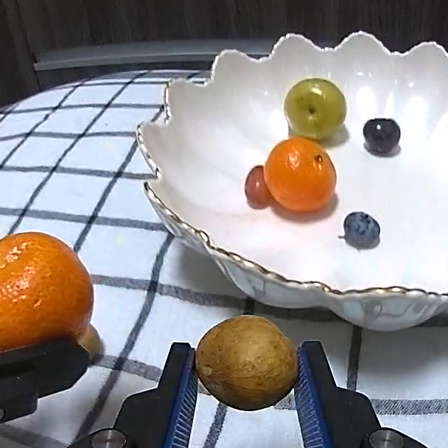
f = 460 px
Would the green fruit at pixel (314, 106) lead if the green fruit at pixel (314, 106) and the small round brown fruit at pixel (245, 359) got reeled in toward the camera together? No.
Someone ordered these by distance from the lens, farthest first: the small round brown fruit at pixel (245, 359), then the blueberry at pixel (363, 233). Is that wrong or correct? Wrong.
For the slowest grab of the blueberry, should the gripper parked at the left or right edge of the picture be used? Left.
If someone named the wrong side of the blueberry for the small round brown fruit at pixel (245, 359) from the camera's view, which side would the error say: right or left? Right.
